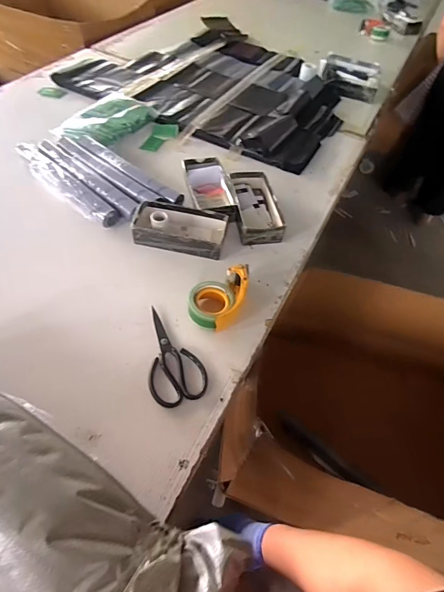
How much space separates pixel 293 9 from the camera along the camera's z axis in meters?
2.084

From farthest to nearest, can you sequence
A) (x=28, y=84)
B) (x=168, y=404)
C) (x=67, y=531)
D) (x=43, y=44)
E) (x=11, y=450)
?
(x=43, y=44), (x=28, y=84), (x=168, y=404), (x=11, y=450), (x=67, y=531)

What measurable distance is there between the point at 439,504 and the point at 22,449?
1526 mm

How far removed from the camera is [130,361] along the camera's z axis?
2.266ft

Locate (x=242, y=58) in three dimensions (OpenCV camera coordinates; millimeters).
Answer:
(88, -1040, 1541)

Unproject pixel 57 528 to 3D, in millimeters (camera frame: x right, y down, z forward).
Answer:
(-186, 263, 399)

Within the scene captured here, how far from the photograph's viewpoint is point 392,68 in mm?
1707

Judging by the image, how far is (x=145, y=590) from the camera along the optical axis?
36.9 cm

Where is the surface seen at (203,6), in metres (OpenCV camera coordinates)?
(-0.105, -1.633, 1.989)

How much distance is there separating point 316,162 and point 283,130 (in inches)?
6.21

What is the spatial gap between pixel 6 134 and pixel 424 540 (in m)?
1.589

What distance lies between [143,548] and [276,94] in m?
1.428

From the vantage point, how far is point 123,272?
820 millimetres

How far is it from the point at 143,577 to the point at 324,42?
7.284 feet

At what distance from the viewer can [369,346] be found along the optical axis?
4.989 feet

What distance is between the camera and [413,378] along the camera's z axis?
143.1cm

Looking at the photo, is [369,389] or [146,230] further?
[369,389]

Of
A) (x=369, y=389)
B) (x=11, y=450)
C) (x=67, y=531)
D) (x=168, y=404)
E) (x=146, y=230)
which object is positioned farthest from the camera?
(x=369, y=389)

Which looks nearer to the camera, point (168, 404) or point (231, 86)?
point (168, 404)

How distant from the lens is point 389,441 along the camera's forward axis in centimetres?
147.5

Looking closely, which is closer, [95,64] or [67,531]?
[67,531]

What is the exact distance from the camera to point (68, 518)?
0.407 m

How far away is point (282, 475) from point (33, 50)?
2.421 metres
